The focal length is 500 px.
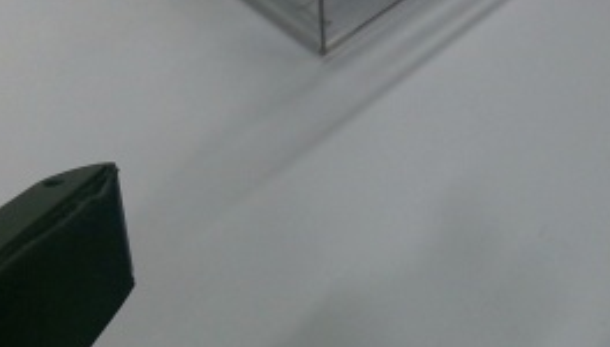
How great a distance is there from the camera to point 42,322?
0.232 feet

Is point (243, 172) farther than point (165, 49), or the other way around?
point (165, 49)

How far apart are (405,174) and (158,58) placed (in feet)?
0.375

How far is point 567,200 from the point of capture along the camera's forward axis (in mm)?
166

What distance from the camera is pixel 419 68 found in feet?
0.666

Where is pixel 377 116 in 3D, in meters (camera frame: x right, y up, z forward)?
(0.028, 0.022, 0.191)

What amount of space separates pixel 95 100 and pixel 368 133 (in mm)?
108

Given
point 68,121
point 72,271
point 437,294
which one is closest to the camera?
point 72,271

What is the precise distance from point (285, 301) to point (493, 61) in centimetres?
13.0

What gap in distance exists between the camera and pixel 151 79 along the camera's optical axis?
208 mm

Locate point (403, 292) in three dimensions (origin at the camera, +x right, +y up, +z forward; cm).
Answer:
(3.1, -3.7, 15.3)

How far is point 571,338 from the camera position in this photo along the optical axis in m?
0.141

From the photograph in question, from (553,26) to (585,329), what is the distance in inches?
5.24

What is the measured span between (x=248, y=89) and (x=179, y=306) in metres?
0.089

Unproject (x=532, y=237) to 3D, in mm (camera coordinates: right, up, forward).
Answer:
(75, -21, 160)

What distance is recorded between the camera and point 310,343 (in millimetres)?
147

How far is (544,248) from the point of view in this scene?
0.157 metres

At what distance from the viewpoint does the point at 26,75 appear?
21.4 cm

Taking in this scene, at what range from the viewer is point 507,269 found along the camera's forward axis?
154 millimetres

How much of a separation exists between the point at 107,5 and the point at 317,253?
15.6 cm

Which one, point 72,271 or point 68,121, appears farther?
point 68,121

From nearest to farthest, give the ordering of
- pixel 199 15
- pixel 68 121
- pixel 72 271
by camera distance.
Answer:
1. pixel 72 271
2. pixel 68 121
3. pixel 199 15

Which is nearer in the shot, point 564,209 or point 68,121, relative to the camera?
point 564,209
